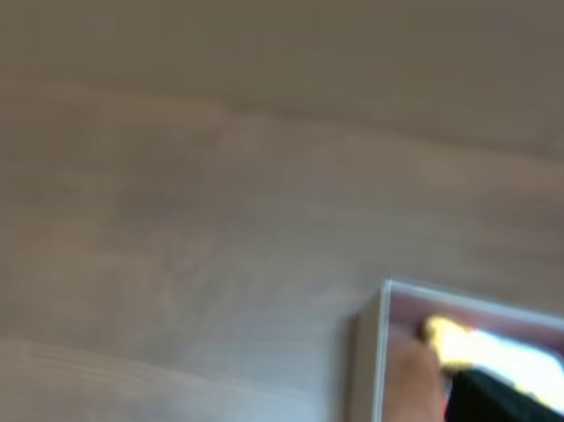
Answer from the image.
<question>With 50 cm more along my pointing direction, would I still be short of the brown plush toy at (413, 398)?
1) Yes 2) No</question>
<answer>2)</answer>
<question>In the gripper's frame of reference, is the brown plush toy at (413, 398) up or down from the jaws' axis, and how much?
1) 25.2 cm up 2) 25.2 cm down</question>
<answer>2)</answer>
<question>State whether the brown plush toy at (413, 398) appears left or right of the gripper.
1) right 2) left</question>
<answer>1)</answer>
